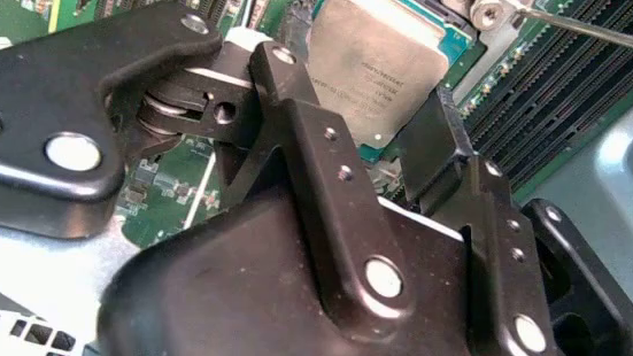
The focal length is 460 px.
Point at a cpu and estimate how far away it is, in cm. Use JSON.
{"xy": [390, 54], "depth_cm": 13.4}
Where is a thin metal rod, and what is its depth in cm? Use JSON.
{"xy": [602, 36], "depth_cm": 10.4}
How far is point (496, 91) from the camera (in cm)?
15.1
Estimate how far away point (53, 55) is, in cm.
6.9
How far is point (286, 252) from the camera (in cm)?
6.6
